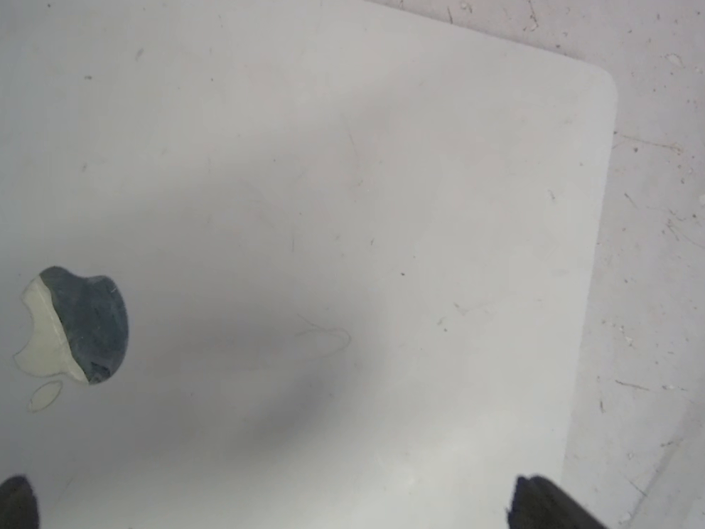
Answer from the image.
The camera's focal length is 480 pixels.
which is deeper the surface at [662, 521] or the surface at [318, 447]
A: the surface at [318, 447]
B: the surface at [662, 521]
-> B: the surface at [662, 521]
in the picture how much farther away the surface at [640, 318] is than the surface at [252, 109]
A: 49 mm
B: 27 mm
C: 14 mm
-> A: 49 mm
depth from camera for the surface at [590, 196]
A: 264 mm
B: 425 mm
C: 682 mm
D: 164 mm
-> D: 164 mm
